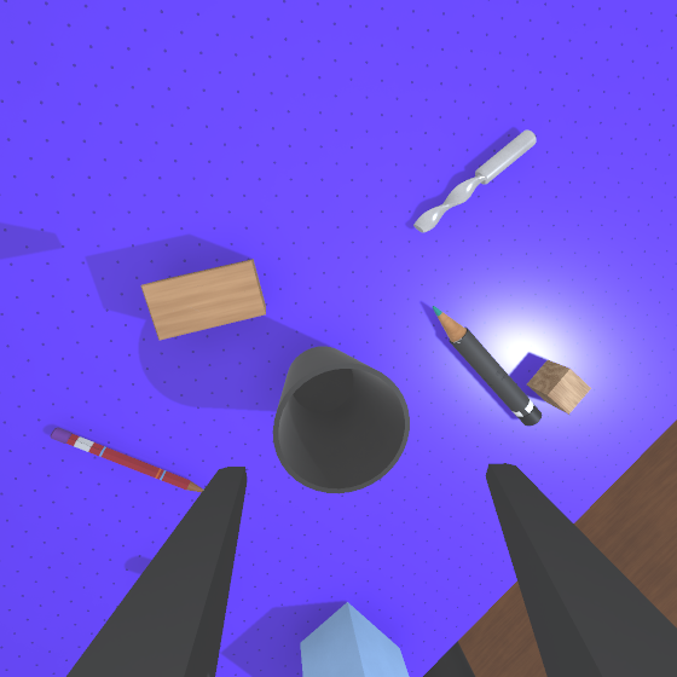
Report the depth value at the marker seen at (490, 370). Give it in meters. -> About 0.322 m
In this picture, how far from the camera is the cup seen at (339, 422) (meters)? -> About 0.302 m
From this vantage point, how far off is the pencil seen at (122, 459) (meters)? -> About 0.297 m
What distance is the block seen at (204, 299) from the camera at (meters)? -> About 0.248 m
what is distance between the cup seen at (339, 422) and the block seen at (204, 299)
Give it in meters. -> About 0.128 m
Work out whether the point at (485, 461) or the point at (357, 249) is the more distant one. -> The point at (485, 461)
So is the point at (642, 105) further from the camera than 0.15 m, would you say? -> Yes
